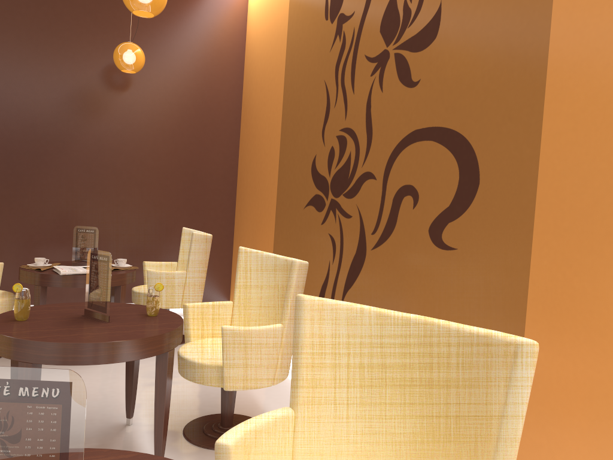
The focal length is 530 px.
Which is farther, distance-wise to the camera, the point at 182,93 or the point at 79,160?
the point at 182,93

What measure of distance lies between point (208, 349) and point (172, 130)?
11.9 feet

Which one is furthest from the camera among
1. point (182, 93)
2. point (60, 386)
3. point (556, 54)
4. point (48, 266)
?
point (182, 93)

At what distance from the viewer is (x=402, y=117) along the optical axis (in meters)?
2.90

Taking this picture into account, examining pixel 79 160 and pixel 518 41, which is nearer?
pixel 518 41

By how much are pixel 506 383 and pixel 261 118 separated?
454cm

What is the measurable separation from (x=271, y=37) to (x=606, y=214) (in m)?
4.21

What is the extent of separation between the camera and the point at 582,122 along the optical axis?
1.82 meters

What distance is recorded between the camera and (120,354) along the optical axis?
2.23 meters

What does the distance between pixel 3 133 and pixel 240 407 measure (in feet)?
12.5

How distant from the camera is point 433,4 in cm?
268

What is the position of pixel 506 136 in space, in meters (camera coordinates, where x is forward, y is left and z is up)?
(2.16, -0.81, 0.38)

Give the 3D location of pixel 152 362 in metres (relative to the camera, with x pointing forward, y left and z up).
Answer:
(4.16, 1.20, -1.04)

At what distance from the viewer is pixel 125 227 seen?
582cm

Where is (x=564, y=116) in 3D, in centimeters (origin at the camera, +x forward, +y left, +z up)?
(189, -92, 40)

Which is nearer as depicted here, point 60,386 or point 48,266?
point 60,386

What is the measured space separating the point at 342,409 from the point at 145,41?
17.2 ft

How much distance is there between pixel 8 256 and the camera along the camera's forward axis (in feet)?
17.5

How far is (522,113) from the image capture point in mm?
2080

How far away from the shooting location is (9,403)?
816 millimetres

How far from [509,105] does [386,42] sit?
3.88 ft

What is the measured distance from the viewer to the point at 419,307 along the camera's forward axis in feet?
8.76

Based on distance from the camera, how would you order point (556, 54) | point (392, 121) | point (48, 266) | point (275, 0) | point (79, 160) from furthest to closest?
point (79, 160), point (275, 0), point (48, 266), point (392, 121), point (556, 54)
